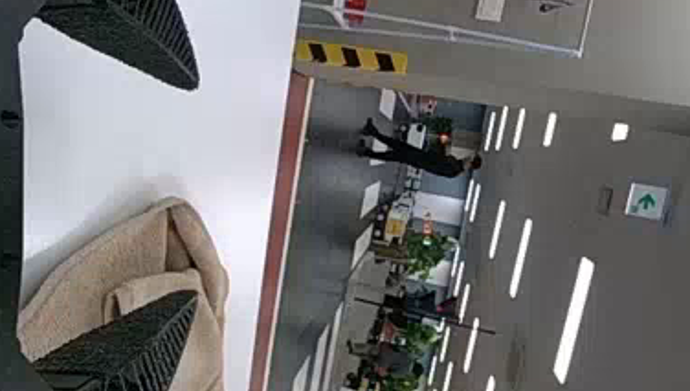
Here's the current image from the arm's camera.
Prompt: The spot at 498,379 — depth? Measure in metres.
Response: 6.201 m.

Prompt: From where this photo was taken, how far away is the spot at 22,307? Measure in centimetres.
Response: 25.1 cm.

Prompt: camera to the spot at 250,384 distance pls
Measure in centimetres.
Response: 311.1 cm.

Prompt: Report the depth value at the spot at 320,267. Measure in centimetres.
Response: 464.3 cm.

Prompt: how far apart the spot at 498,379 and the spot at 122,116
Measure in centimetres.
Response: 708.9 cm.

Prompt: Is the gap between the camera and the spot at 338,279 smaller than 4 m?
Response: No.

